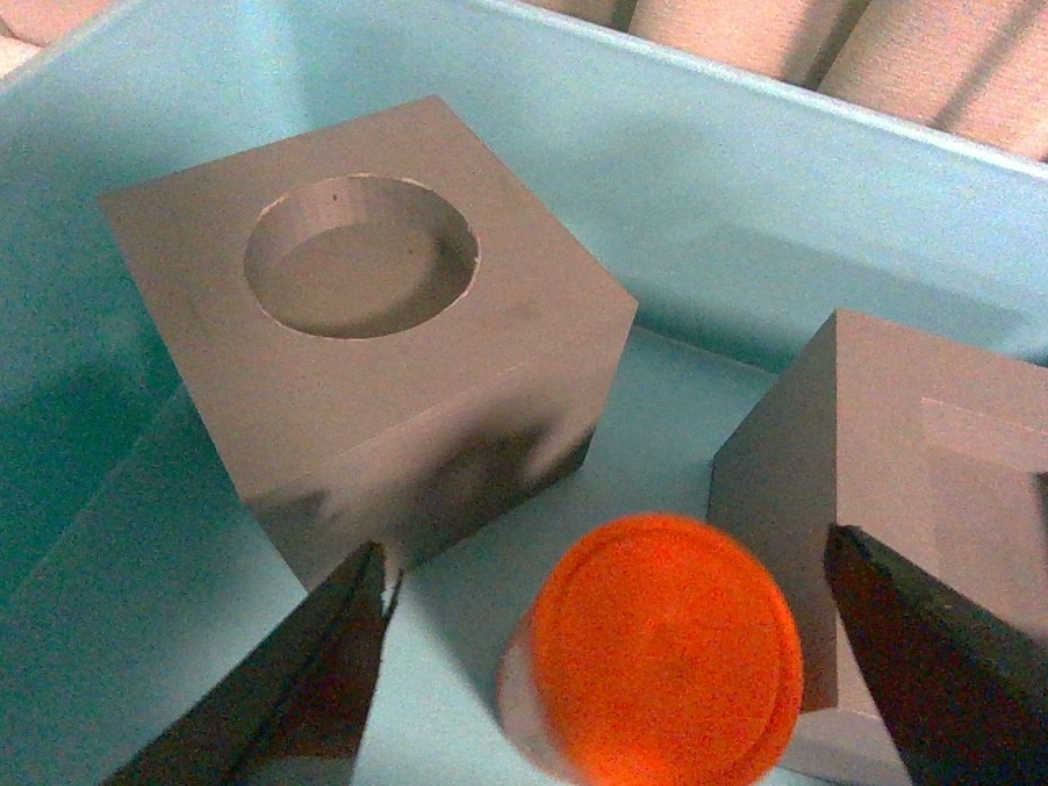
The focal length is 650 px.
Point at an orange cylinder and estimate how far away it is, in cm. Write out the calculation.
Pixel: (668, 645)
Endpoints: (529, 650), (799, 650)
Apparent size = 799 - 529 = 270 px
Real size ~ 4.5 cm
Depth = focal length * real size / apparent size = 650 * 4.5 / 270 = 10.8 cm
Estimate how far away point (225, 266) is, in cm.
14.1
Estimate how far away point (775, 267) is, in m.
0.209
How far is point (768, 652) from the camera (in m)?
0.108
